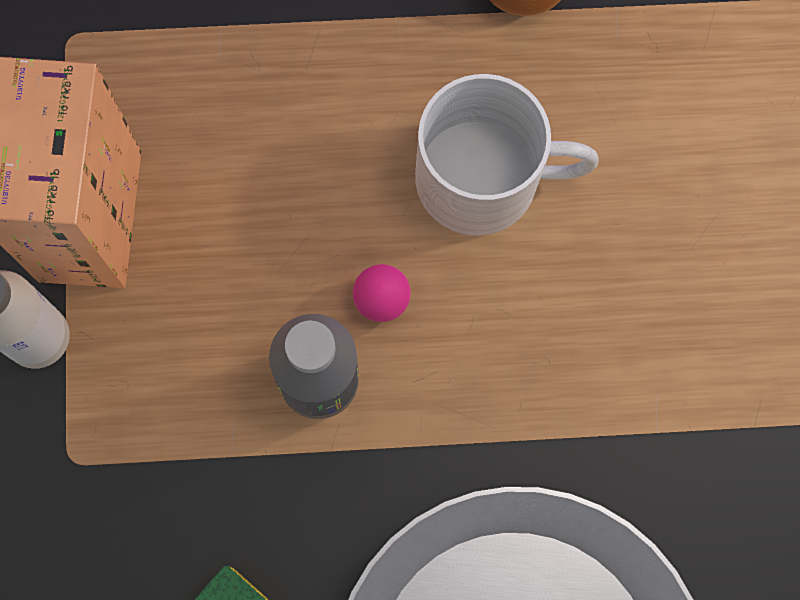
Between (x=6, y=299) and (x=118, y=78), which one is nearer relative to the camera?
(x=6, y=299)

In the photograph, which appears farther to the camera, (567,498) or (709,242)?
(709,242)

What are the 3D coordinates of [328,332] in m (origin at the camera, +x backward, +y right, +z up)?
(-0.825, -0.043, -0.020)

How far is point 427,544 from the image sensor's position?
899mm

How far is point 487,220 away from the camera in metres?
0.930

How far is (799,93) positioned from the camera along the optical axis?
99.4 cm

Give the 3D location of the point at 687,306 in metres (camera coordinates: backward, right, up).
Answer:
(-0.957, 0.201, -0.005)

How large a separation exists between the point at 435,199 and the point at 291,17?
0.625 ft

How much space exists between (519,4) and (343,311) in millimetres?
249

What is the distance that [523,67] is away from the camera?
99.6cm

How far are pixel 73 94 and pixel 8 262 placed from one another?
0.622 ft

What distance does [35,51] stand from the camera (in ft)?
3.265

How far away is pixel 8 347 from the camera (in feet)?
2.846

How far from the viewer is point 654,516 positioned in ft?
3.035

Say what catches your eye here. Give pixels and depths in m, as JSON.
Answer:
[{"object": "ball", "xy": [381, 293], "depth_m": 0.916}, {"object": "mug", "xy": [487, 154], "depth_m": 0.976}]

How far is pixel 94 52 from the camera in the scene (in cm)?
99.4

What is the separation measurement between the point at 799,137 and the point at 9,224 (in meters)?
0.554

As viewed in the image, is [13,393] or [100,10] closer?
[13,393]
